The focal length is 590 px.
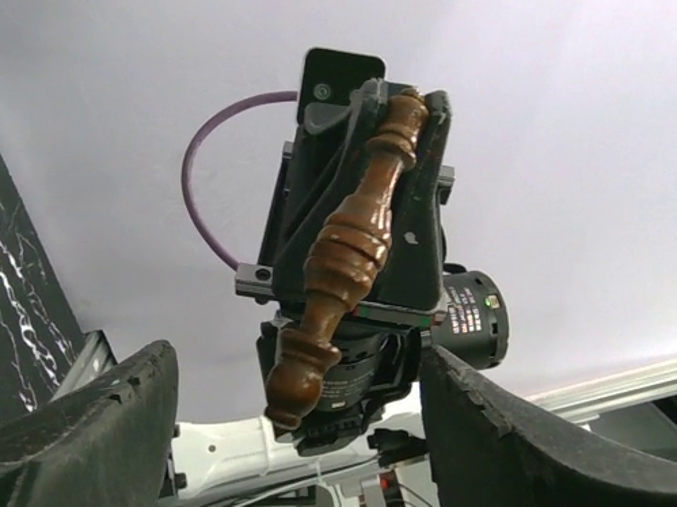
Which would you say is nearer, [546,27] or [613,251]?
[546,27]

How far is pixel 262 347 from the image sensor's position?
0.336 m

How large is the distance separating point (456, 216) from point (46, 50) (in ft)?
1.747

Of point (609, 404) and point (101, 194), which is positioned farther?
point (609, 404)

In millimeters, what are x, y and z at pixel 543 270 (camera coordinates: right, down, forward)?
(279, 24, 818)

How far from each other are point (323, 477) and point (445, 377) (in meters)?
0.753

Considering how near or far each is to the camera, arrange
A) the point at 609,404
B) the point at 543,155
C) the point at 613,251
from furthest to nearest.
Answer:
the point at 609,404
the point at 613,251
the point at 543,155

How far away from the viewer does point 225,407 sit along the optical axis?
86.2cm

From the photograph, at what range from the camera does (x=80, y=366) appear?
719mm

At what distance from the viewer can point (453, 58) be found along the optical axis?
2.312ft

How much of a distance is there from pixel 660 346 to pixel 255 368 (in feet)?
1.972

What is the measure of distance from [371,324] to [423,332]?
9.6 cm

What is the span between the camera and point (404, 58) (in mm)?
701

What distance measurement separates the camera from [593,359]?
88.5 centimetres

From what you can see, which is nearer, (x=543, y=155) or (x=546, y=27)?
(x=546, y=27)

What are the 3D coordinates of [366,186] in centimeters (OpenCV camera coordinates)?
(0.7, -1.6, 14.3)

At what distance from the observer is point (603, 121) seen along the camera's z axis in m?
0.746

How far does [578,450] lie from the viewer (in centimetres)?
8.0

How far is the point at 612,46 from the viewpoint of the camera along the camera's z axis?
28.02 inches

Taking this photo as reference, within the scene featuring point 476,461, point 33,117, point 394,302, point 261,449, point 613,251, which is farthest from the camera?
point 613,251

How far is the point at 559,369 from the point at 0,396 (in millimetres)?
741

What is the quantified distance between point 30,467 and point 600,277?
33.92 inches

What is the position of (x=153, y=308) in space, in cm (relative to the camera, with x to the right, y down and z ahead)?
(-25.3, 7.5, 78.7)
